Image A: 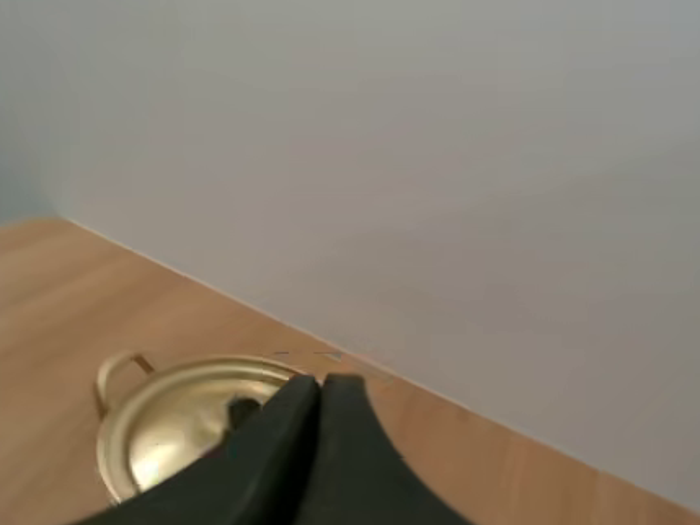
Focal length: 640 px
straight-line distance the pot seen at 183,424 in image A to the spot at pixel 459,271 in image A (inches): 10.6
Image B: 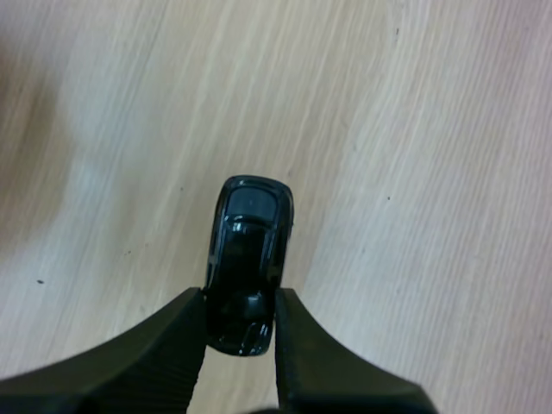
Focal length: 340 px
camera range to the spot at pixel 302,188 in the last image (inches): 6.6
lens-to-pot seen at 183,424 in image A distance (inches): 17.1
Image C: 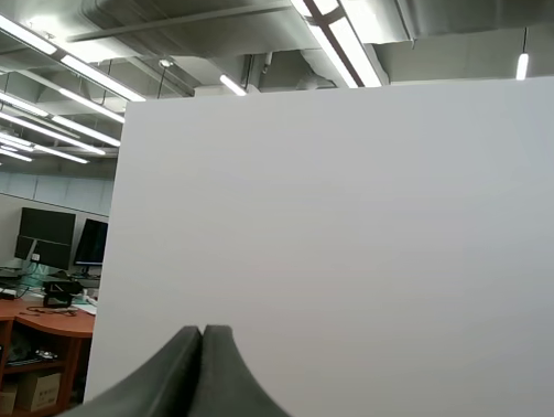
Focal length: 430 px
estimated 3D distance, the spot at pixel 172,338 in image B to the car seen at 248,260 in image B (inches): 1.6
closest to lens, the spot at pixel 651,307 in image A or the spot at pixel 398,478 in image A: spot at pixel 398,478 in image A
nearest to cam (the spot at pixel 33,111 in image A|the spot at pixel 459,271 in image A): spot at pixel 459,271 in image A
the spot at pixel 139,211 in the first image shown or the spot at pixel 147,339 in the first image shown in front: spot at pixel 147,339 in the first image shown
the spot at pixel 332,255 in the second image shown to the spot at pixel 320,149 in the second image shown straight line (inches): 2.1
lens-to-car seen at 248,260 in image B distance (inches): 4.6
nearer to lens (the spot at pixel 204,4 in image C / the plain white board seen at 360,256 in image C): plain white board seen at 360,256 in image C
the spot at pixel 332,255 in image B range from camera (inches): 6.7
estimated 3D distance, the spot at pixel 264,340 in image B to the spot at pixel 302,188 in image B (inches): 3.0
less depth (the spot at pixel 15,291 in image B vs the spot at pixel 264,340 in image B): spot at pixel 264,340 in image B
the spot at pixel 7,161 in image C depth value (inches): 199.0
